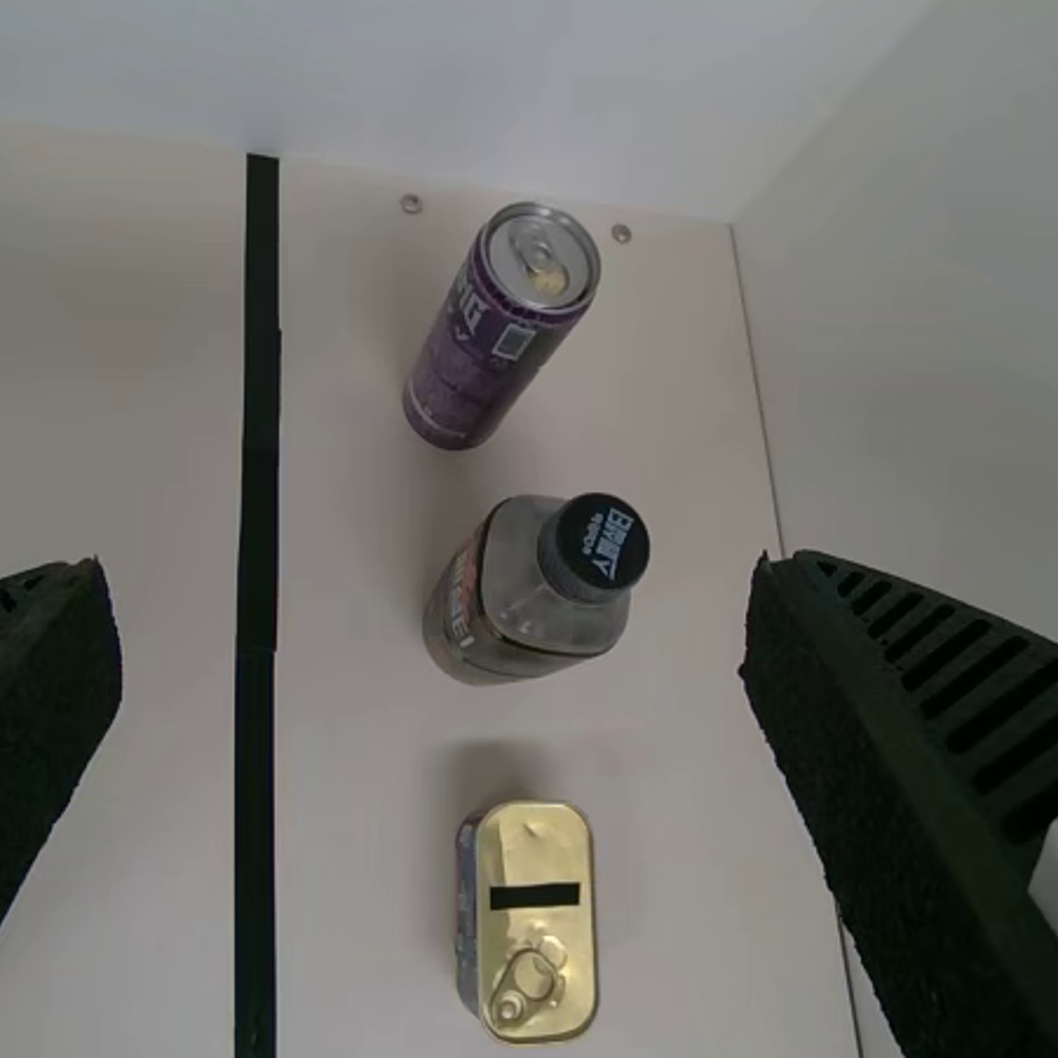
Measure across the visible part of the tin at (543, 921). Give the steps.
Real span ≈ 6.1 cm
Edges: (459, 925), (593, 920)
Apparent span = sqrt((593 - 459)^2 + (925 - 920)^2) = 134 px
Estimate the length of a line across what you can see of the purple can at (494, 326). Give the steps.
Real span ≈ 5.1 cm
Edges: (447, 301), (548, 355)
Apparent span = sqrt((548 - 447)^2 + (355 - 301)^2) = 115 px
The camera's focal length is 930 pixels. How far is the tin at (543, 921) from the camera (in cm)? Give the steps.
Depth = focal length * real span / apparent span = 930 * 6.1 / 134 = 42.3 cm
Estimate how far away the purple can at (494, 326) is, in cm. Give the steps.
Depth = focal length * real span / apparent span = 930 * 5.1 / 115 = 41.2 cm
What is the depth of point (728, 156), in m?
0.57
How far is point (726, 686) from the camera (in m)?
0.53
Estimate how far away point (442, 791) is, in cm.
46.0
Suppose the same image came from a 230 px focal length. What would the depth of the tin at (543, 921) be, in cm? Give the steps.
Depth = focal length * real span / apparent span = 230 * 6.1 / 134 = 10.5 cm
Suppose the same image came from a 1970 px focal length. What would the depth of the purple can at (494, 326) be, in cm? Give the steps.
Depth = focal length * real span / apparent span = 1970 * 5.1 / 115 = 87.4 cm
